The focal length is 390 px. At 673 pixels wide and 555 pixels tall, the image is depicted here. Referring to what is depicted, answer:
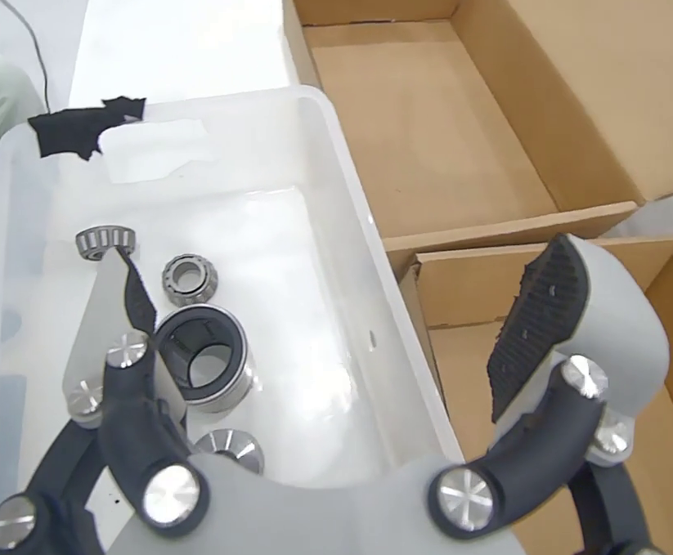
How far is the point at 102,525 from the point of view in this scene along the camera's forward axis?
228 millimetres

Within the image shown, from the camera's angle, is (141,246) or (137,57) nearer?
(141,246)

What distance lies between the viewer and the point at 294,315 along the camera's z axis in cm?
29.0

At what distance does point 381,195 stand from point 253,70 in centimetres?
19.0

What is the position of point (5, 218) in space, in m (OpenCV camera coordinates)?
(-0.173, -0.030, 0.195)

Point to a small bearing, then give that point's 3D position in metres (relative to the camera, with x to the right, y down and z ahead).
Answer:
(190, 281), at (-0.108, 0.003, 0.287)

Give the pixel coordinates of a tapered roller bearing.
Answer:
(105, 243)

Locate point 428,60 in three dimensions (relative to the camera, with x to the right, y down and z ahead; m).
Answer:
(0.098, -0.235, 0.396)

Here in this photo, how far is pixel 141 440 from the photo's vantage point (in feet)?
0.239

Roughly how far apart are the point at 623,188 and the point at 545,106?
4.12 inches

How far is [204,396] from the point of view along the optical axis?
0.658 feet

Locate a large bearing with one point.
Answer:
[208,359]

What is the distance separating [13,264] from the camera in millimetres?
198

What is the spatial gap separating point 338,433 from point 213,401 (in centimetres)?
9.6

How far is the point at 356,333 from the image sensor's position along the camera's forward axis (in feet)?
0.892

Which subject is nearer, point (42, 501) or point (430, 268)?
point (42, 501)

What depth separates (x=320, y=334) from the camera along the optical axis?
0.287 meters

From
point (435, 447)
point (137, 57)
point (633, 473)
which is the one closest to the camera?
point (435, 447)

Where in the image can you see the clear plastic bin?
(262, 140)

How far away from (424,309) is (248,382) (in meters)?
0.123

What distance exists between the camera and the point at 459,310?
27.7 cm
